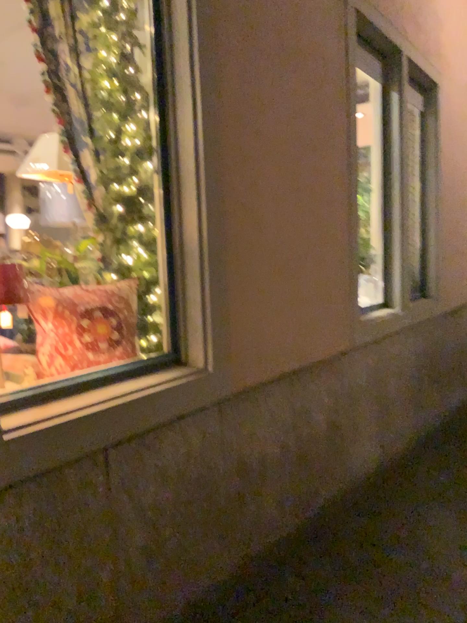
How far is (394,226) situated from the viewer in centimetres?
434

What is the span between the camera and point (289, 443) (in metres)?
2.68

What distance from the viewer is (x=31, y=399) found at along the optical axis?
1655 mm

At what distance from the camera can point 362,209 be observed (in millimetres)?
4102

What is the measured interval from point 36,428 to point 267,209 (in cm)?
151

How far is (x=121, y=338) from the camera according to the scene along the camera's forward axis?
6.82 feet

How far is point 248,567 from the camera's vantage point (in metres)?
2.37

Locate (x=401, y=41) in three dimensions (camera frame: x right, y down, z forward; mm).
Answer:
(1374, -2141, 4230)

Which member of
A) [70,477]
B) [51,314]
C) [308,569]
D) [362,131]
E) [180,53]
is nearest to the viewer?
[70,477]

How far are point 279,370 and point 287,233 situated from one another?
2.31 ft

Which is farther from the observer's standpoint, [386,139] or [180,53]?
[386,139]

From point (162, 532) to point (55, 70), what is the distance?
1.90 metres

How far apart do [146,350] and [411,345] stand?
280cm

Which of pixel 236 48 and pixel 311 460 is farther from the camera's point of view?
pixel 311 460

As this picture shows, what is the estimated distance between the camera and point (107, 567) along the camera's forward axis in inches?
66.8

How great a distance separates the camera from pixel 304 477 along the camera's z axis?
279 cm

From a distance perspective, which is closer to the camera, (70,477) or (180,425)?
(70,477)

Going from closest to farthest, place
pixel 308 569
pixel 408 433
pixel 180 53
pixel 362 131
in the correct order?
pixel 180 53 → pixel 308 569 → pixel 362 131 → pixel 408 433

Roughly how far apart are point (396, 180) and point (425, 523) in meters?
2.66

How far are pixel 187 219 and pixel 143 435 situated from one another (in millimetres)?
886

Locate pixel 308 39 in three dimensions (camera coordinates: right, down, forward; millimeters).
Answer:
(419, -1458, 2854)

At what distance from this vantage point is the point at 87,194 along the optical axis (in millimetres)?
2305

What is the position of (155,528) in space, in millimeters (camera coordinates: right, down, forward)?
(-278, 807, 1879)
